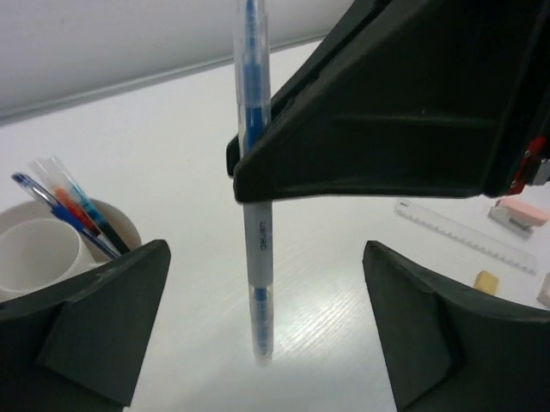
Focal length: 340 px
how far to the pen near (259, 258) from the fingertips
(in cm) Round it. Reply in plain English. Distance is 3 cm.
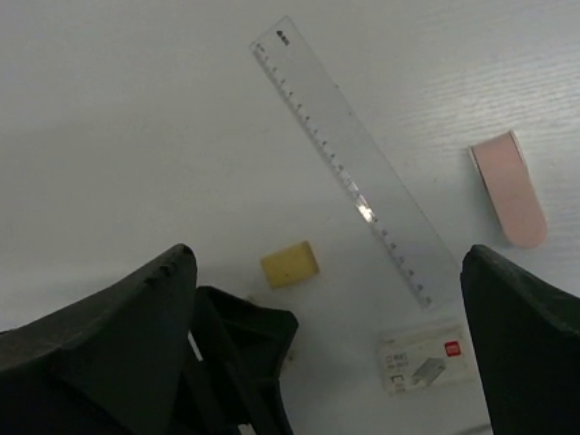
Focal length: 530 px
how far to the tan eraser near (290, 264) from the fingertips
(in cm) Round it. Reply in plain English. Distance is 20 cm.
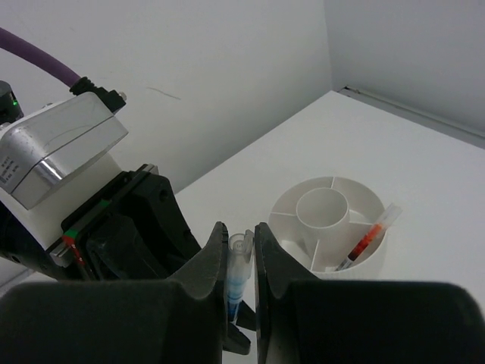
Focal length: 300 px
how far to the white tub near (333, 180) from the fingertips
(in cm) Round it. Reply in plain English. Distance is 29 cm.
